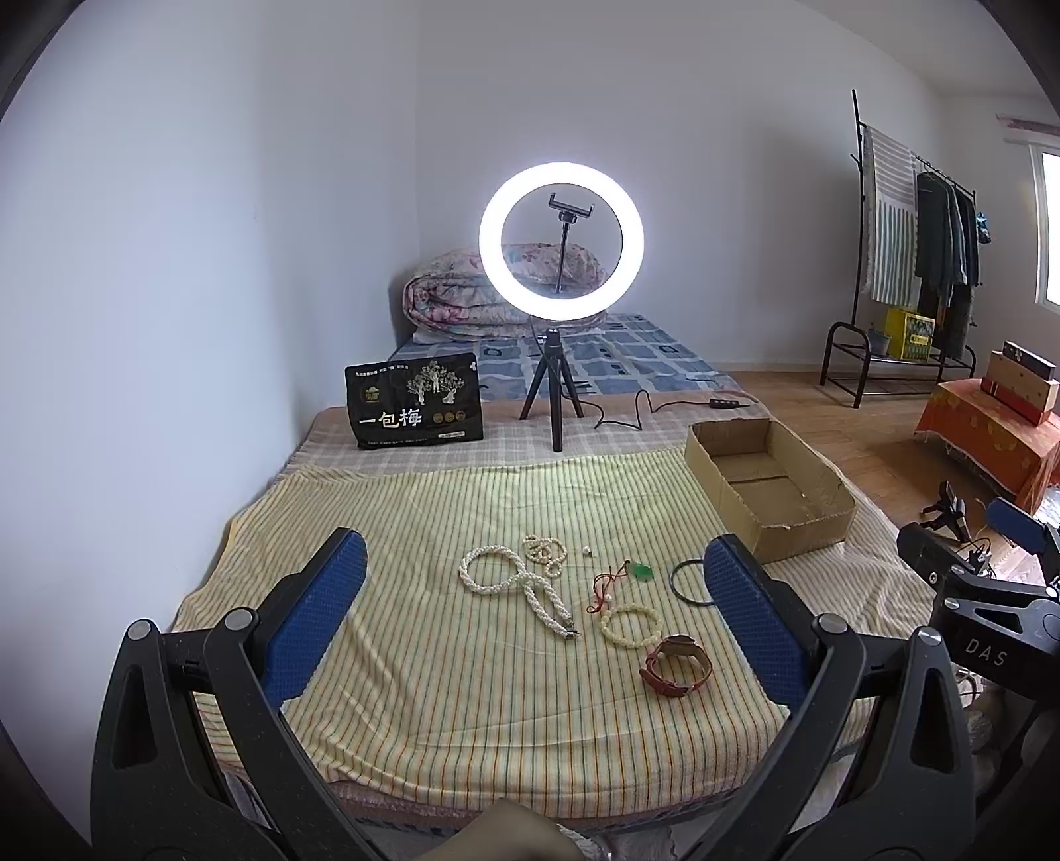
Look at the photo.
Measure the width of the black printed bag at 415,409 from the image.
Answer:
about 5.7 in
Measure the tripod at 554,375 to the black printed bag at 415,409, straight line.
Answer:
about 9.5 in
How far apart, point to point, are the yellow striped cloth at 424,530 and the red-brown watch at 676,666?
Answer:
about 12.9 in
